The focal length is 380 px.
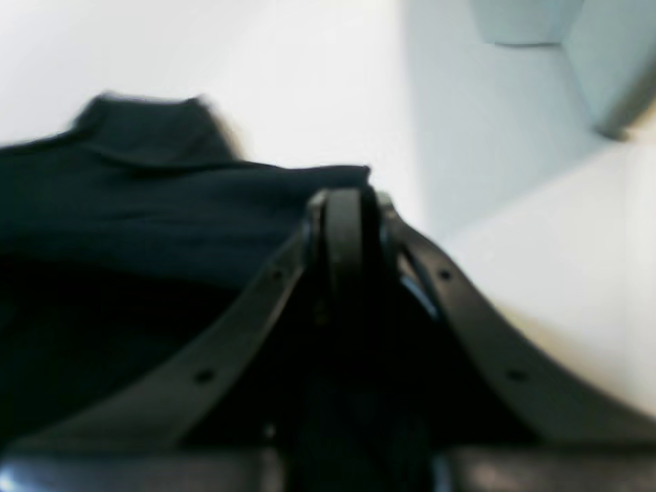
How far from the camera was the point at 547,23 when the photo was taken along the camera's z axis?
30.5cm

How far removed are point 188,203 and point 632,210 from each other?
0.857ft

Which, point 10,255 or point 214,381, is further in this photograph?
point 10,255

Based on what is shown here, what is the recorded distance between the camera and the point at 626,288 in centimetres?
19.0

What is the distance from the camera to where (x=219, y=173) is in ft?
0.696

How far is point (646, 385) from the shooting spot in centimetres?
16.7

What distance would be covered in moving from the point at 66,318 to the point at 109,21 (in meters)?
0.269

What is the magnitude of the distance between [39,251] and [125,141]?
7.9 centimetres

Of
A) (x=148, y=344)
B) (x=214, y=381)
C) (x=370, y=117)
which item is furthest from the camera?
(x=370, y=117)

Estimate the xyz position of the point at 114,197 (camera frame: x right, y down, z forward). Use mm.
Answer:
(-113, -26, 212)

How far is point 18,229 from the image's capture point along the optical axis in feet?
0.670

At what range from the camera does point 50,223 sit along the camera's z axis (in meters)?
0.205

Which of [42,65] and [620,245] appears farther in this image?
[42,65]

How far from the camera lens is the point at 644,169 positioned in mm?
227

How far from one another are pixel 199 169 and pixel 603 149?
26.0 centimetres

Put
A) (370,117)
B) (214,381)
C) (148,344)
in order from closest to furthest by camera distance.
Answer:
1. (214,381)
2. (148,344)
3. (370,117)

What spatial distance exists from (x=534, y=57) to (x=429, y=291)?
30.1 cm

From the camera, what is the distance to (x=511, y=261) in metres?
0.202

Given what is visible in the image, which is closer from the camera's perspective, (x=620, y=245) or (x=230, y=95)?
(x=620, y=245)

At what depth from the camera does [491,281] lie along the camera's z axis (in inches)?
7.76

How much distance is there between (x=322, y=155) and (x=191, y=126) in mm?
80

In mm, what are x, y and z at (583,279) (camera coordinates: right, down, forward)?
(142, 18, 195)

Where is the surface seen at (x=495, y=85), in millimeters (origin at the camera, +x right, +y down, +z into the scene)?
(127, -121, 271)
